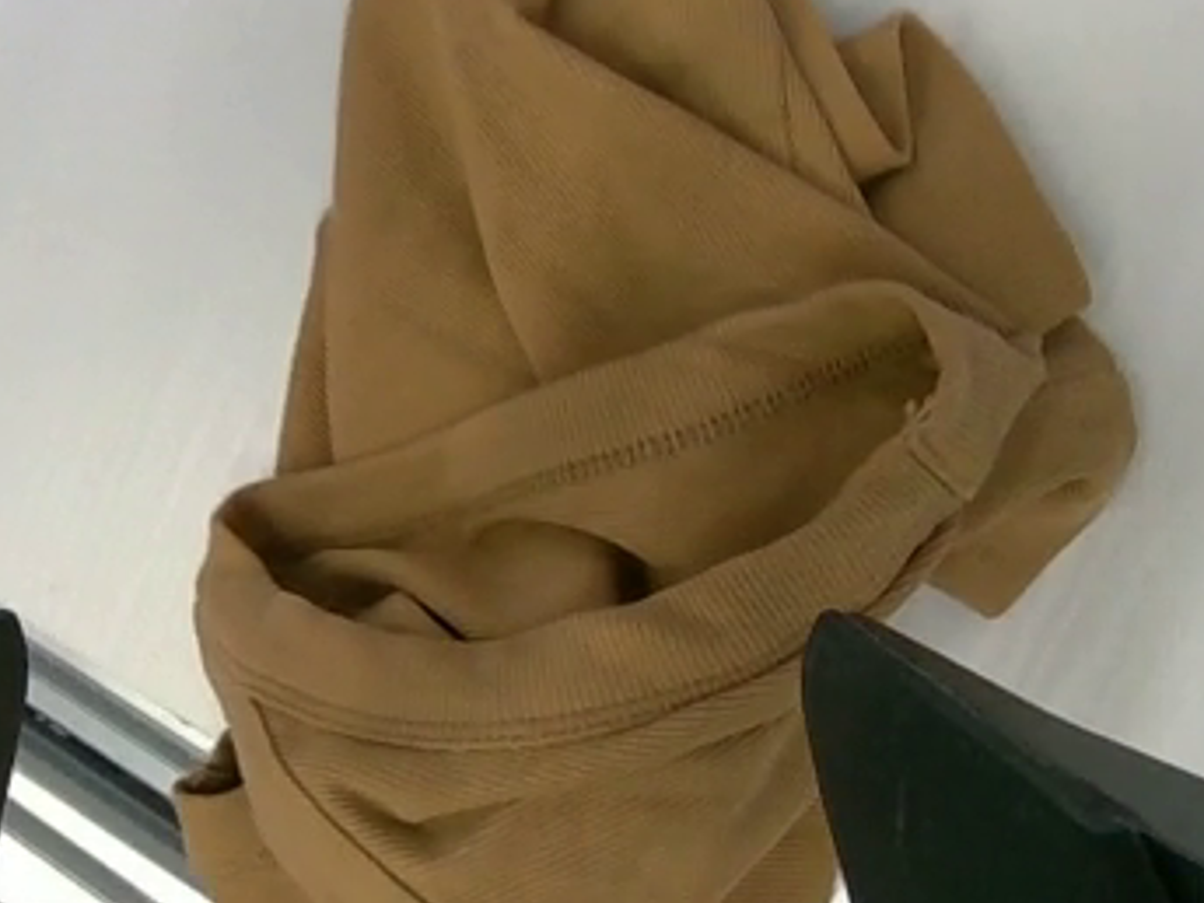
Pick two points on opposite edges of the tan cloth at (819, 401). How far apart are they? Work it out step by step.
True size ≈ 18.4 cm
Edge pixels: (315, 268), (1113, 479)
Size in pixels = sqrt((1113 - 315)^2 + (479 - 268)^2) = 825 px
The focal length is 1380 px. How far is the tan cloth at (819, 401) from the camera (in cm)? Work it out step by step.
Distance from the camera = focal length * true size / size in pixels = 1380 * 18.4 / 825 = 30.8 cm
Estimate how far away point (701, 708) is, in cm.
25.4
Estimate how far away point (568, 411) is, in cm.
28.8
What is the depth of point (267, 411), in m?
0.36
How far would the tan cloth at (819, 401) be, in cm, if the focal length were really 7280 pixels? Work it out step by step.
Distance from the camera = focal length * true size / size in pixels = 7280 * 18.4 / 825 = 162.4 cm
